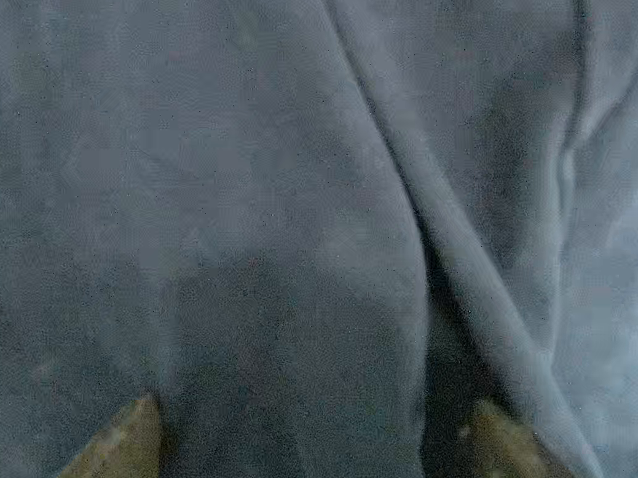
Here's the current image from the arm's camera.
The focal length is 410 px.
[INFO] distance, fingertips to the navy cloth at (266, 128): 2.5 inches
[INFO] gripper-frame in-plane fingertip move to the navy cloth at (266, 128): left: 0.3 inches, up: 2.3 inches
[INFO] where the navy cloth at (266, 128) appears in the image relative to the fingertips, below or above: above
